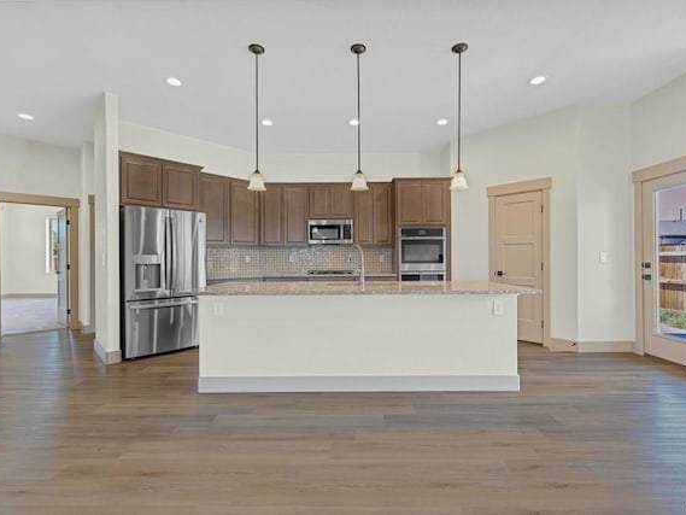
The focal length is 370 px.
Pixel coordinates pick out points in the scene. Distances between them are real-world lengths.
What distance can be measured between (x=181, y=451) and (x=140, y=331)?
2509mm

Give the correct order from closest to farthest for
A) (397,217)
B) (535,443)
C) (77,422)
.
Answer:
(535,443) → (77,422) → (397,217)

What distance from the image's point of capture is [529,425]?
8.37 ft

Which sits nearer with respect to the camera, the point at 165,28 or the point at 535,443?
the point at 535,443

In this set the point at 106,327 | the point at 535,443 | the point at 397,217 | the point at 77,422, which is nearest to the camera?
the point at 535,443

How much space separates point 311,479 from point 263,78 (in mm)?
3486

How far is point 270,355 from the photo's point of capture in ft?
10.8

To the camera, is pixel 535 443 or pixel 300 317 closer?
pixel 535 443

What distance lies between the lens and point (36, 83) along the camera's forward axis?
3.91 metres

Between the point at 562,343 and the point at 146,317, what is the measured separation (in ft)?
16.4

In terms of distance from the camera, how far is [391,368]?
325 centimetres

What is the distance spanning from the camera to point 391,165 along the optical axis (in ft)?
20.3

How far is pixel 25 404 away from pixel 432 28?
4.40m

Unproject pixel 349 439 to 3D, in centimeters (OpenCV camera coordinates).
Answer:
(4, 116, 239)

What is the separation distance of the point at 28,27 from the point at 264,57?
5.81 ft

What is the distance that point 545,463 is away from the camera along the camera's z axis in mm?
2084

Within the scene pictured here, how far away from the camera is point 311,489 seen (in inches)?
75.1

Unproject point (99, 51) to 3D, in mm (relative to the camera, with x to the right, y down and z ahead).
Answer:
(-2085, -1769, 3271)

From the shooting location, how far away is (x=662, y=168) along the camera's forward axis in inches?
154

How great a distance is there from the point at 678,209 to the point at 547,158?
144 centimetres

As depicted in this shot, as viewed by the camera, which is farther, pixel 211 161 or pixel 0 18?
pixel 211 161

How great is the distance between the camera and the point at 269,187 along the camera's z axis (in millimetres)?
6063

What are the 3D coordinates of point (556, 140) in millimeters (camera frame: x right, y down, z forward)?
(2641, -1447, 4556)
